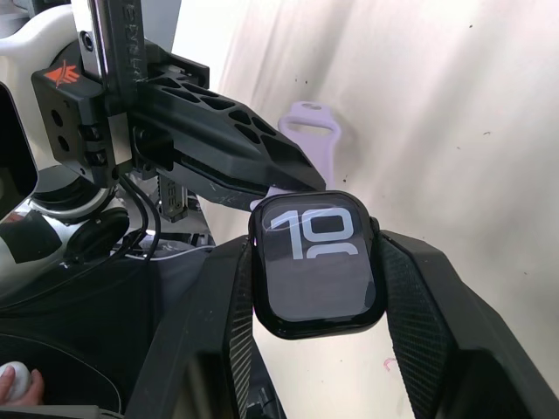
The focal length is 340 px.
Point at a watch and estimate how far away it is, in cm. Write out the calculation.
Location: (316, 261)
Opposite edges: (309, 194), (323, 336)
Size in pixels = √((323 − 309)² + (336 − 194)²) = 143 px
True size ≈ 3.9 cm
Depth = focal length × true size / size in pixels = 340 × 3.9 / 143 = 9.3 cm
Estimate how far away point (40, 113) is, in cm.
11.8
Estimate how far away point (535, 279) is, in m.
0.104
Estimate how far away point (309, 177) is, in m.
0.112
